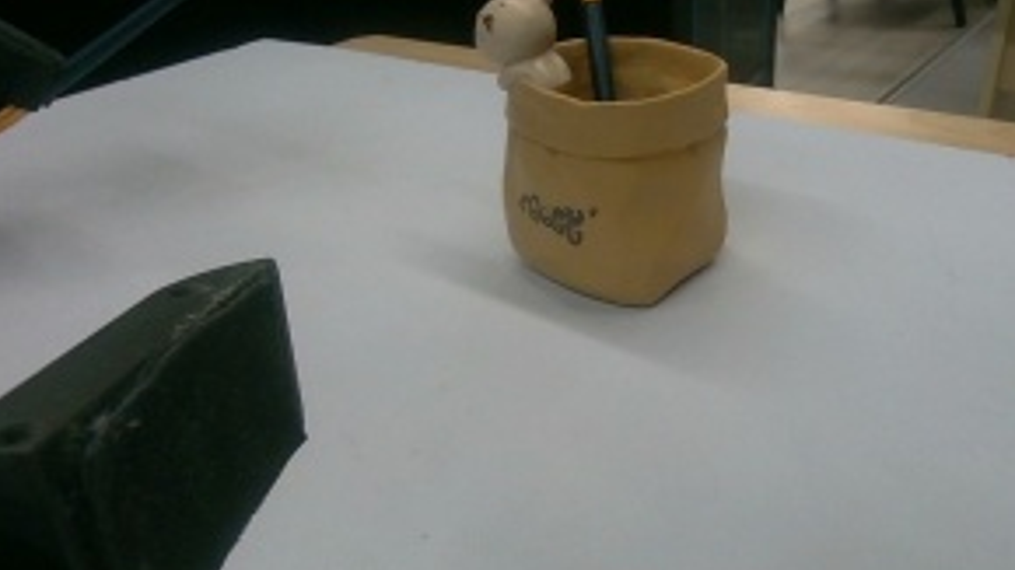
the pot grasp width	7.8 centimetres.
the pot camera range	25.0 centimetres.
